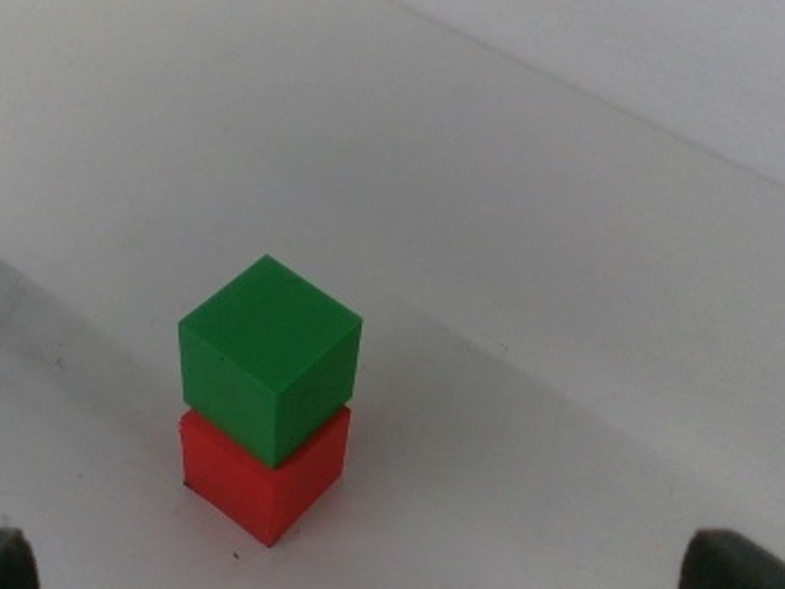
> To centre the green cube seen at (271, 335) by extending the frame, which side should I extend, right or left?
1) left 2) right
1
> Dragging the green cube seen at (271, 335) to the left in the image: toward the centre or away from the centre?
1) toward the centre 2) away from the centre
2
